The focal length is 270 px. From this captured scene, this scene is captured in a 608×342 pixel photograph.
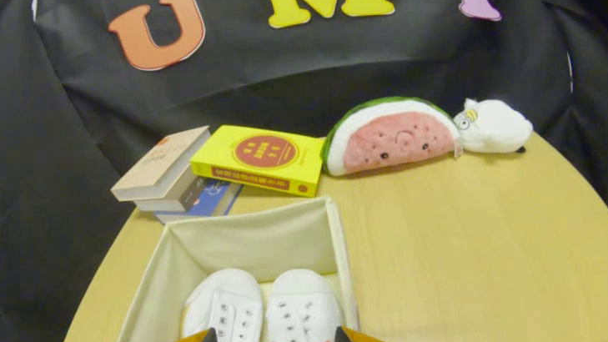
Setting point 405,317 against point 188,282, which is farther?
point 188,282

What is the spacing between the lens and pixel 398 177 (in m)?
0.541

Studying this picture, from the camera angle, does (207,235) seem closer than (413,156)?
Yes

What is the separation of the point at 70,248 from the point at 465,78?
4.940 feet

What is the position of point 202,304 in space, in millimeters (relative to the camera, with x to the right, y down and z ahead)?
(-121, 180, 267)

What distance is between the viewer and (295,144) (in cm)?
61.2

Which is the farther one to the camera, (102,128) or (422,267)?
(102,128)

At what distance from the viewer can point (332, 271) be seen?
1.098ft

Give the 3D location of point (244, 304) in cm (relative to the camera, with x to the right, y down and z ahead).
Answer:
(-7.0, 18.2, 27.9)

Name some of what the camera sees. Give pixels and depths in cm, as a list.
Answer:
- wooden table (474, 259): 32.0 cm
- small white plush (489, 127): 48.7 cm
- watermelon plush (394, 136): 51.4 cm
- yellow book (260, 160): 55.5 cm
- storage box (141, 302): 21.5 cm

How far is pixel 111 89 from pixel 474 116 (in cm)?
111.5

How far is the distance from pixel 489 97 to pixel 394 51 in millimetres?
380

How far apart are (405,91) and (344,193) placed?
1.545ft

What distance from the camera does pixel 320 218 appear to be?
0.909ft

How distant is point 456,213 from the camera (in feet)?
1.362

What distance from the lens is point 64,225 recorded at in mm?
649

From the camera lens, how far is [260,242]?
0.304m

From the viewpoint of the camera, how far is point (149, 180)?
0.519 metres
